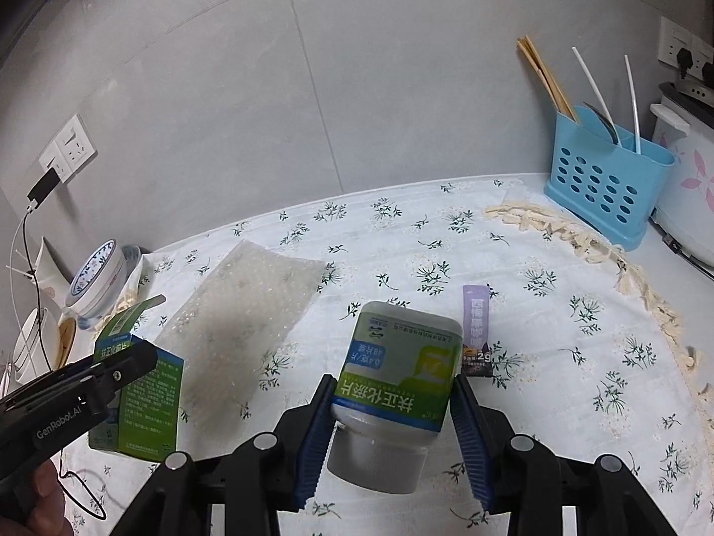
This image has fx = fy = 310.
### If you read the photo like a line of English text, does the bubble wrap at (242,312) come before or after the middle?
before

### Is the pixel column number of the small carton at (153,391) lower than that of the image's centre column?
yes

